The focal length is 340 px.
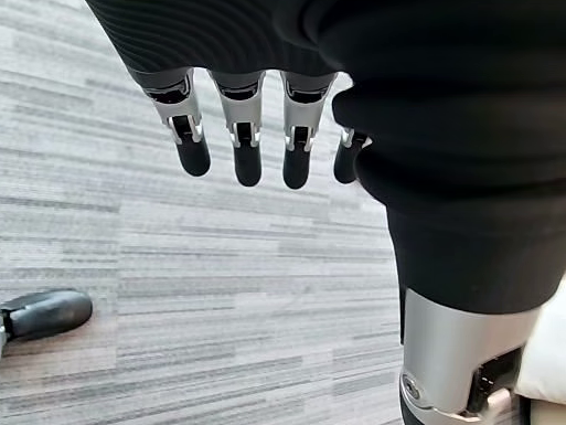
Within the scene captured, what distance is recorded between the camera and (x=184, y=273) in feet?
2.05

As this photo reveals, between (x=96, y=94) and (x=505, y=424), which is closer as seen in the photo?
(x=96, y=94)

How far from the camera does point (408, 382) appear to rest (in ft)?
0.23

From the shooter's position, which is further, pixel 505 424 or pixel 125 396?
pixel 505 424

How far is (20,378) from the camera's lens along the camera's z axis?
0.48 metres

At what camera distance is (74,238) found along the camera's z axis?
0.54 metres

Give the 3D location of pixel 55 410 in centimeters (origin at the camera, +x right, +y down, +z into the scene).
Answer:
(-34.9, 30.3, 49.3)

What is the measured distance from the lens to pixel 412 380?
69mm

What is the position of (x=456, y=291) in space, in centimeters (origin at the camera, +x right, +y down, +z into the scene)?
(2.8, 1.3, 5.7)

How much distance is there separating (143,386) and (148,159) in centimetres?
39.7

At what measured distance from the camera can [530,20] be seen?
1.91 inches

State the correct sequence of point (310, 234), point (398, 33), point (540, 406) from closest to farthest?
1. point (398, 33)
2. point (310, 234)
3. point (540, 406)

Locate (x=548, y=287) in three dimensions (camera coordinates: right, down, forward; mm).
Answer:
(42, 12, 55)

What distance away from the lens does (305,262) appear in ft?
2.52

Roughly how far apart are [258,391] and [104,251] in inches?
15.90

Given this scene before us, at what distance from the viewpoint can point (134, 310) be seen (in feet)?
1.88

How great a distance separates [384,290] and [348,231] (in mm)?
195

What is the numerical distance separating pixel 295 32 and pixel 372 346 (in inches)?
35.02

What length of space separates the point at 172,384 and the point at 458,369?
63.8 centimetres

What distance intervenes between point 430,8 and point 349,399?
2.905 ft

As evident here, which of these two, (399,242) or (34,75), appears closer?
(399,242)

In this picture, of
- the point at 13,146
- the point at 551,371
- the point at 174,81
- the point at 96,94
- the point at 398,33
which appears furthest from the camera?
the point at 551,371

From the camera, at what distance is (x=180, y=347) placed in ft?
1.98
